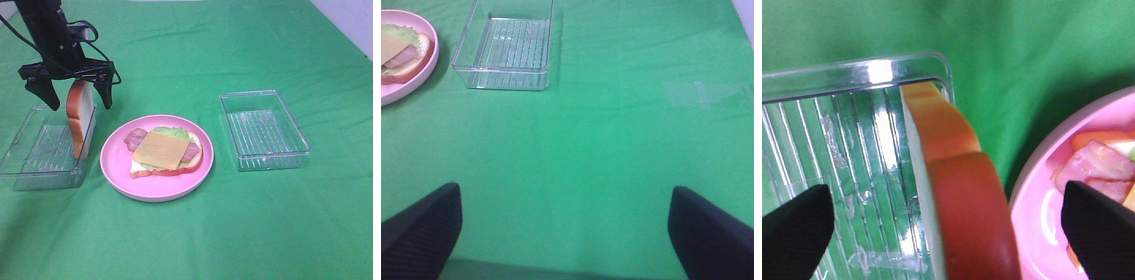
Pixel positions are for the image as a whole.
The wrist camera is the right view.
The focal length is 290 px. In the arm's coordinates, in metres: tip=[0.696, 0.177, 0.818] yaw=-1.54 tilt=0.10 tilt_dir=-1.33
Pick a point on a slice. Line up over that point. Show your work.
Slice: pixel (956, 192)
Where the gripper would land: (933, 132)
Error right in the picture ~ -0.002 m
Error up in the picture ~ 0.030 m (as if seen from straight overhead; perspective puts the point's pixel below the landing spot)
Picture right, in the arm's axes = (cos(yaw), sin(yaw)) = (cos(-1.54), sin(-1.54)) = (0.031, -1.000)
Picture up, in the arm's axes = (-sin(yaw), cos(yaw)) = (1.000, 0.031)
Move = error right * picture right + error up * picture up = -0.002 * (0.031, -1.000) + 0.030 * (1.000, 0.031) = (0.030, 0.003) m
Goal = tip + move = (0.696, 0.177) + (0.030, 0.003) = (0.726, 0.180) m
Length of the move = sqrt(0.030**2 + 0.003**2) = 0.030 m
Lined up already (within 0.02 m)? 0.030 >= 0.02, so no
